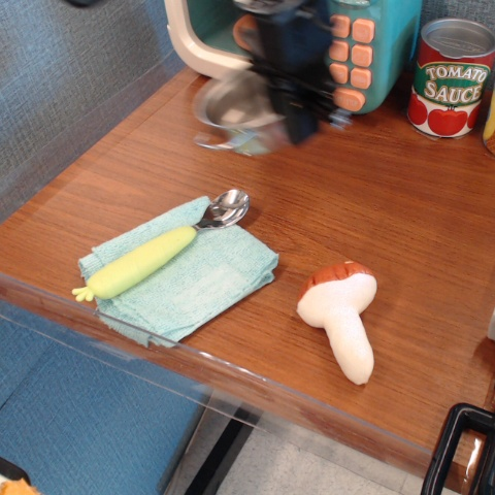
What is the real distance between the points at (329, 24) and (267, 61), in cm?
4.8
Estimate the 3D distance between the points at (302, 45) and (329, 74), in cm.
2.5
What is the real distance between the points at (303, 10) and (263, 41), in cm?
3.9
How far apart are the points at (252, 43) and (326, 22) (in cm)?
6.2
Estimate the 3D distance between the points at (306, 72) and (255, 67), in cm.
6.3
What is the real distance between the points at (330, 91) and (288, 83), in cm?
5.2
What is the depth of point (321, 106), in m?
0.418
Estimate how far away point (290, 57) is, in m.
0.405
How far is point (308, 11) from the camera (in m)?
0.394
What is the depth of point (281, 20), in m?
0.379
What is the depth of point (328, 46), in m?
0.422
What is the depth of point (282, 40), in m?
0.393
